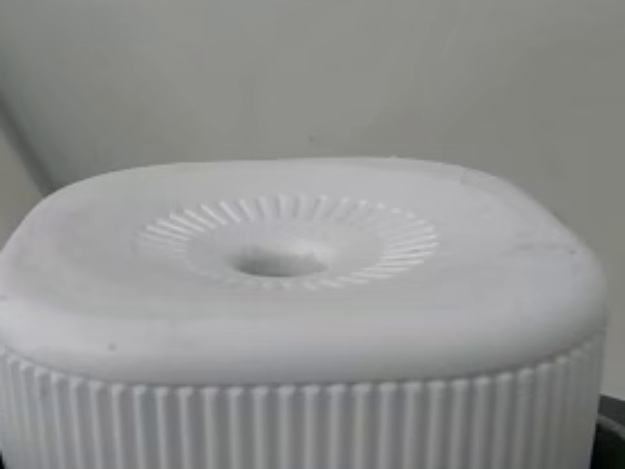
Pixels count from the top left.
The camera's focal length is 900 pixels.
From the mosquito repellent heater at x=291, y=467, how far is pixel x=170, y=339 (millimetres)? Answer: 13 mm
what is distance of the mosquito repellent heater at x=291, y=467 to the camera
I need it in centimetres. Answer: 6.6 cm
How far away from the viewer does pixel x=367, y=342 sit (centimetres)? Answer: 6.6 cm
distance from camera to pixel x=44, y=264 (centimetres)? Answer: 7.8 cm
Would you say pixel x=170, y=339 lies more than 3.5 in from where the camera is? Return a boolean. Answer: false
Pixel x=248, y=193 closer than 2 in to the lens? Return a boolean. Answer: false
